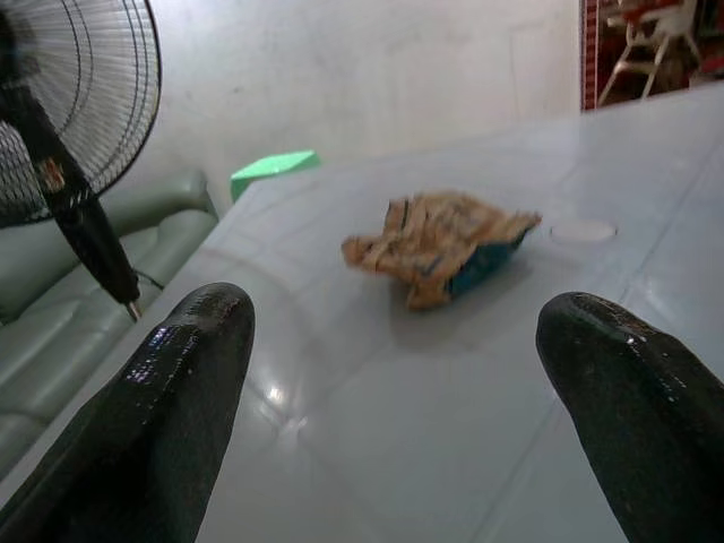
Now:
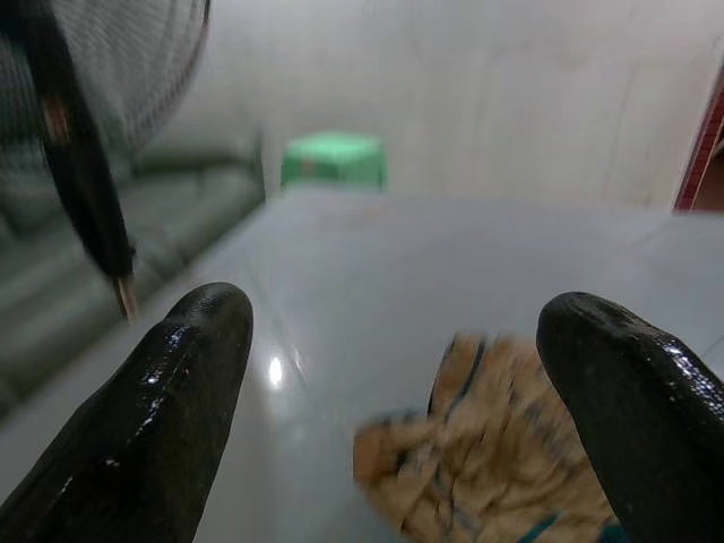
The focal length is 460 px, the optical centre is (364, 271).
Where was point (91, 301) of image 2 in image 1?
[101, 350]
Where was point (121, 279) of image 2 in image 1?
[132, 301]
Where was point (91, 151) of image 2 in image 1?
[88, 195]
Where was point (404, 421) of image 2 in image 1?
[367, 236]
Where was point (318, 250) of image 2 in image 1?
[288, 213]
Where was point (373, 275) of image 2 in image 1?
[333, 213]
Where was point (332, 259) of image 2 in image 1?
[300, 214]
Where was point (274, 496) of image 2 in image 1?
[306, 314]
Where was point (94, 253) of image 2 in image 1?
[107, 283]
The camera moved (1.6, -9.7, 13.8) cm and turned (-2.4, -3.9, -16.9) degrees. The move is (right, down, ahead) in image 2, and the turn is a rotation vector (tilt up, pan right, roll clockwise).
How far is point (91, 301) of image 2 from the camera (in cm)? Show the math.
In image 1: (101, 350)
Lens distortion: small
Corrected for the turn = (101, 350) rotated by (2.4, 3.9, 16.9) degrees = (133, 256)
Shift in y = 256 − 301 = -45 px
Pixels from centre = 256 − 271 = -15 px
Depth = (focal length × move down − pixels from centre × move ahead) ÷ shift = (460 × (-9.7) − (-15) × 13.8) ÷ (-45) = (-4462 − (-207)) ÷ (-45) = -4255 ÷ (-45) = 94.6 cm
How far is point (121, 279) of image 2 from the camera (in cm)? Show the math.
In image 1: (132, 301)
Lens distortion: small
Corrected for the turn = (132, 301) rotated by (2.4, 3.9, 16.9) degrees = (173, 219)
Shift in y = 219 − 279 = -60 px
Pixels from centre = 219 − 271 = -52 px
Depth = (focal length × move down − pixels from centre × move ahead) ÷ shift = (460 × (-9.7) − (-52) × 13.8) ÷ (-60) = (-4462 − (-717.6)) ÷ (-60) = -3744.4 ÷ (-60) = 62.4 cm
